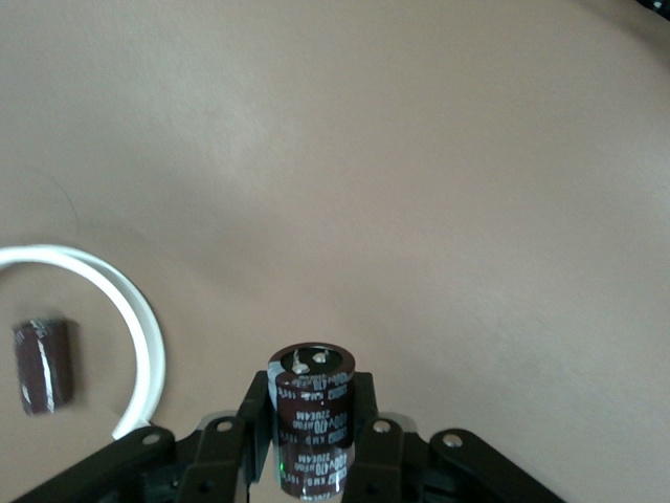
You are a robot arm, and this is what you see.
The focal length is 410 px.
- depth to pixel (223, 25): 0.273 meters.
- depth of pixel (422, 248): 0.288 meters.
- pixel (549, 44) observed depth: 0.274 meters.
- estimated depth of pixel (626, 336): 0.295 meters.
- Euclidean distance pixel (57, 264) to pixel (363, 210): 0.225 meters.
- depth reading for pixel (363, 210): 0.286 meters.
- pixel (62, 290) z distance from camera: 0.293 meters.
